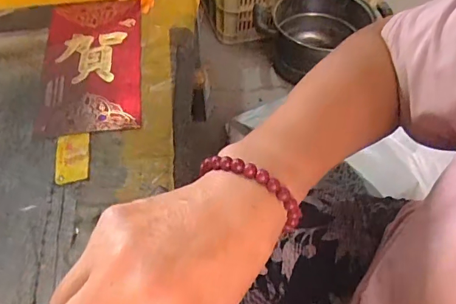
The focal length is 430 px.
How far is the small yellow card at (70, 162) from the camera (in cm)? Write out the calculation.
Edges: (72, 134), (72, 183)
Actual span ≈ 3.9 cm
Span in pixels = 183 − 134 = 49 px
Distance from the camera = focal length × actual span ÷ span in pixels = 430 × 3.9 ÷ 49 = 34.2 cm
